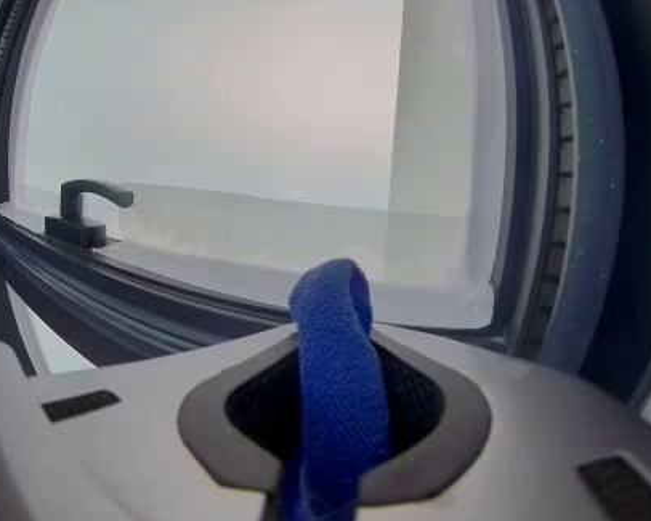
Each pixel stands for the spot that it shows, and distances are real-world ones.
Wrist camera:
The segment joining the spot at pixel (x=387, y=109) and the spot at pixel (x=382, y=145) has a length of 2.4 centimetres.
The segment joining the spot at pixel (x=449, y=162) and the spot at pixel (x=505, y=58) has a length of 7.0 centimetres.
The segment joining the spot at pixel (x=499, y=207) and the spot at pixel (x=241, y=4) has a length of 24.5 centimetres.
Measured from the camera, the spot at pixel (x=499, y=207) is 10.8 centimetres away.
Comparing how far the spot at pixel (x=178, y=122) and the spot at pixel (x=382, y=145) are from the camera, the nearer is the spot at pixel (x=382, y=145).
